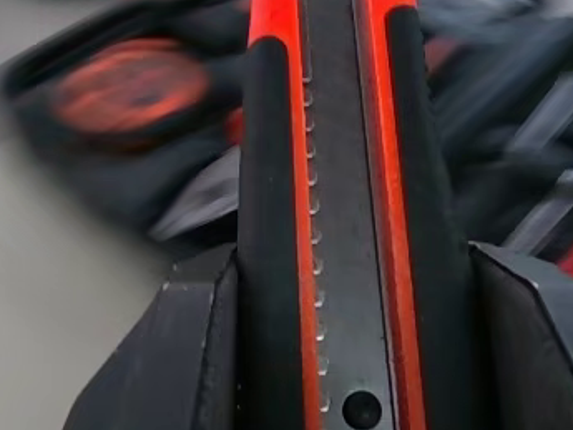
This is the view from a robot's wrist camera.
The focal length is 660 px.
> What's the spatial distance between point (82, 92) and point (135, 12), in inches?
2.4 inches
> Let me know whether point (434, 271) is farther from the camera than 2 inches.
Yep
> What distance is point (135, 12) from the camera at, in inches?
11.6 inches
